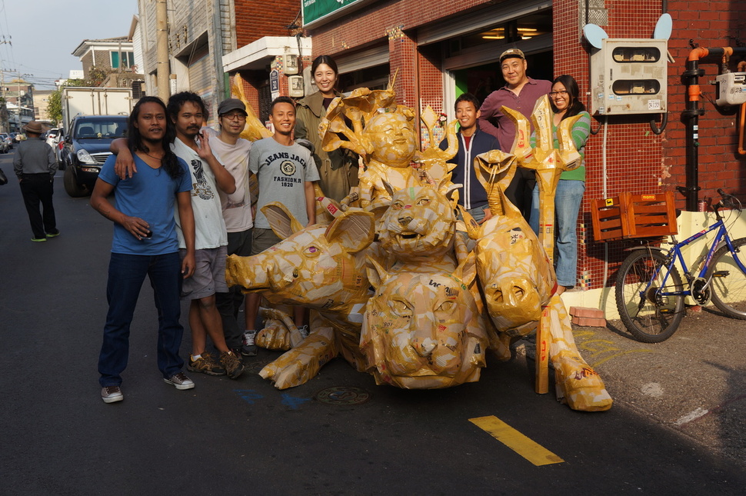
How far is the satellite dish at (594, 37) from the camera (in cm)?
621.9
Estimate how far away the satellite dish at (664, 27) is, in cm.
637.9
